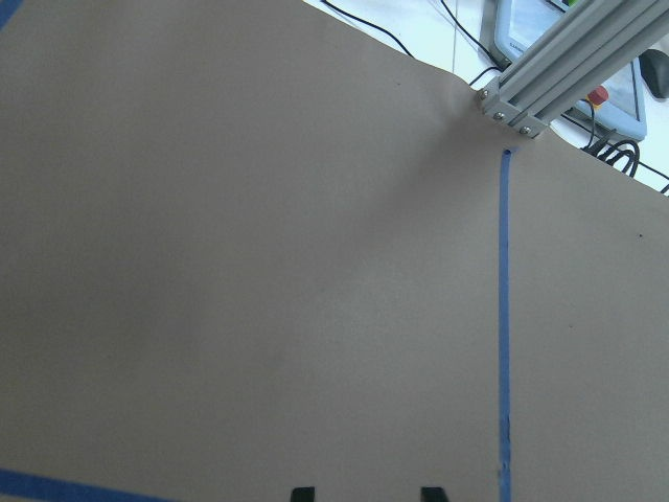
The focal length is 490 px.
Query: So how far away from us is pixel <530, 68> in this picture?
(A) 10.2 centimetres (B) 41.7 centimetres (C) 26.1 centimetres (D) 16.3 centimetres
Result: (B)
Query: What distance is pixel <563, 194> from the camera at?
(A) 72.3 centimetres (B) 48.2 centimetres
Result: (B)
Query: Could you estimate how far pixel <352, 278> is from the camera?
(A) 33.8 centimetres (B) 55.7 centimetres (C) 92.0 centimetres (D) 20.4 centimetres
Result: (A)
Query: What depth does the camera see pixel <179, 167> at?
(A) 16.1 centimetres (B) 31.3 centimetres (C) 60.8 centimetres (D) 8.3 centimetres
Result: (B)
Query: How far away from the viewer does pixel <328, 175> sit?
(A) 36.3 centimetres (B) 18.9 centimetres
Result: (A)
